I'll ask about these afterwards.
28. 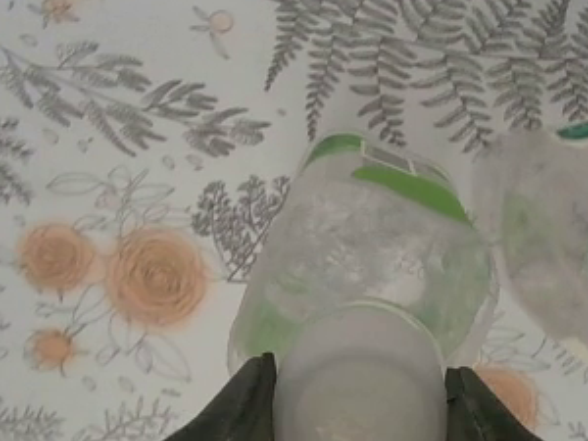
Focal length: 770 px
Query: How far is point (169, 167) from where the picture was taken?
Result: Roughly 31.5 centimeters
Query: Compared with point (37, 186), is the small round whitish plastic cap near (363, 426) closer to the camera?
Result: Yes
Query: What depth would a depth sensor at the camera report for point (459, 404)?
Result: Roughly 12.0 centimeters
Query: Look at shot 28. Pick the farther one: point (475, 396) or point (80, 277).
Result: Point (80, 277)
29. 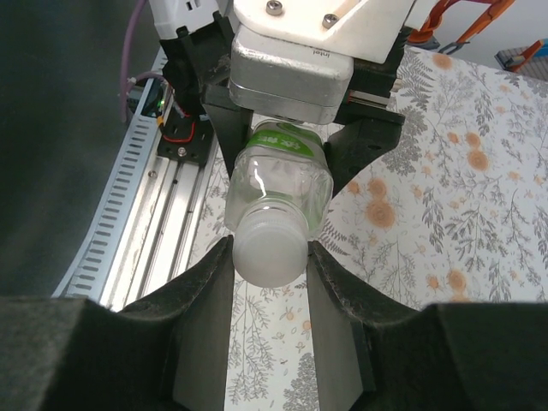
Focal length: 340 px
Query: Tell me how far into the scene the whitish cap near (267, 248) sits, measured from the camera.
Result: Roughly 13.7 centimeters
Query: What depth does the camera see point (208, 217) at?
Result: Roughly 45.4 centimeters
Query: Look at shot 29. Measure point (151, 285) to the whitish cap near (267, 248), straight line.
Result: Roughly 32.2 centimeters
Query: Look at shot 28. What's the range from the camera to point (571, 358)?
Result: Roughly 30.2 centimeters
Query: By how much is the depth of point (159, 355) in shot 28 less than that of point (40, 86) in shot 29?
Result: 16.4 centimeters
